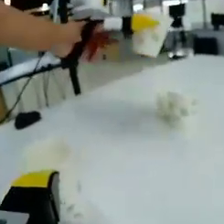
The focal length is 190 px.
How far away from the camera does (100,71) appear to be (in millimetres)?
4908

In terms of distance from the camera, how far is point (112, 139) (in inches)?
16.80

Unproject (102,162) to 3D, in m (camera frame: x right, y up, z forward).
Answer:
(-0.020, -0.095, 0.361)

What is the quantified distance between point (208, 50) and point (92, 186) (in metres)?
4.569

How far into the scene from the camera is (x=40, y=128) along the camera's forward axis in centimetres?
55.1

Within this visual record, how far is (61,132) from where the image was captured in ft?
1.640

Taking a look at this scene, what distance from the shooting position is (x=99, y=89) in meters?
0.792

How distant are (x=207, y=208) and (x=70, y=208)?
177 mm

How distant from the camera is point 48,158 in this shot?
23.8cm

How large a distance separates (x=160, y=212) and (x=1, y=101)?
78.21 inches

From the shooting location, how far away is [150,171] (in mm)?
309

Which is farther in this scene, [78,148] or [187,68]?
[187,68]

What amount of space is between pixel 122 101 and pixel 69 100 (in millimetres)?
222

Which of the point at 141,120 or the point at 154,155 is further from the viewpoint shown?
the point at 141,120

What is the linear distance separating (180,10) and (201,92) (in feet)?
15.041

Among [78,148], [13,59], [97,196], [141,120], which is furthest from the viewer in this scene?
[13,59]

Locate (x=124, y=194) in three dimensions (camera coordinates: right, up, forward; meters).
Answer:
(0.013, -0.124, 0.276)

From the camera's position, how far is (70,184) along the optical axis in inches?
8.68

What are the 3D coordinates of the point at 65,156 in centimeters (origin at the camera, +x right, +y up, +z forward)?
(-5.9, -5.5, 23.0)

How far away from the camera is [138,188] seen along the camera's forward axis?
279 mm

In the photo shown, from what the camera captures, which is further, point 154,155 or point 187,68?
point 187,68

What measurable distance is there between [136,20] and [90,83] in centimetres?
378.7

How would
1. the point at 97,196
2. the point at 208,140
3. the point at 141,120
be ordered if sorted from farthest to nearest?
the point at 141,120 > the point at 208,140 > the point at 97,196
